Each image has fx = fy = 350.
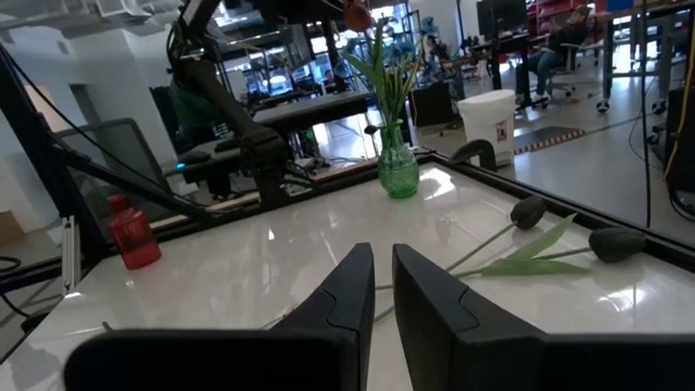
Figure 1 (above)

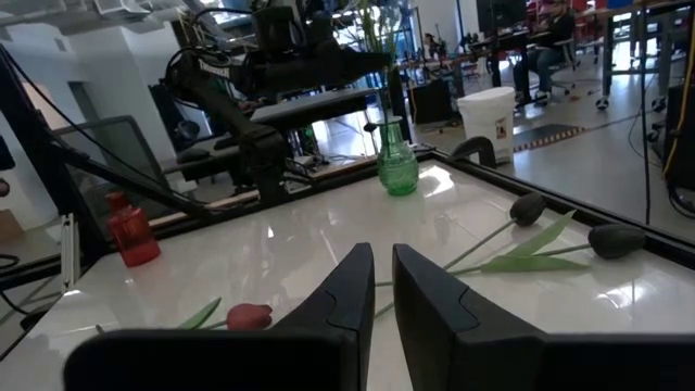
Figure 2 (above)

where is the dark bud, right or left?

right

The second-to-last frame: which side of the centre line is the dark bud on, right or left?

right

